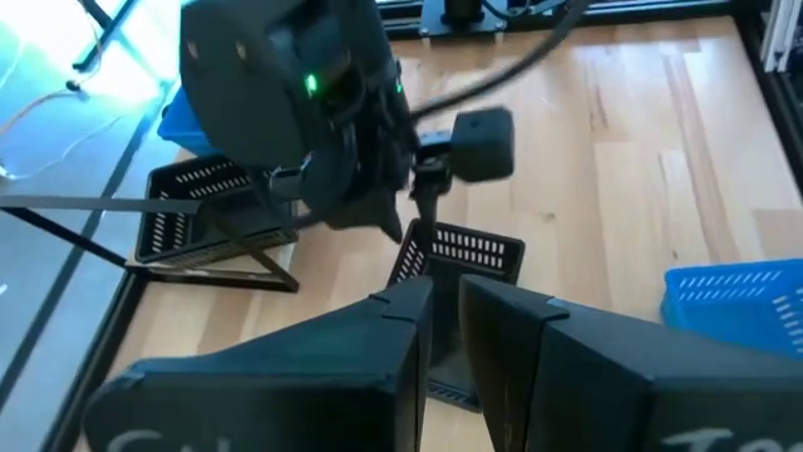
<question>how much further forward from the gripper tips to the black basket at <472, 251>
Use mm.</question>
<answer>~271 mm</answer>
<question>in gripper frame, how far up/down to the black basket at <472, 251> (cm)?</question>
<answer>down: 10.3 cm</answer>
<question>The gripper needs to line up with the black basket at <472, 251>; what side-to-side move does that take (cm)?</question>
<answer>right: 5.6 cm</answer>
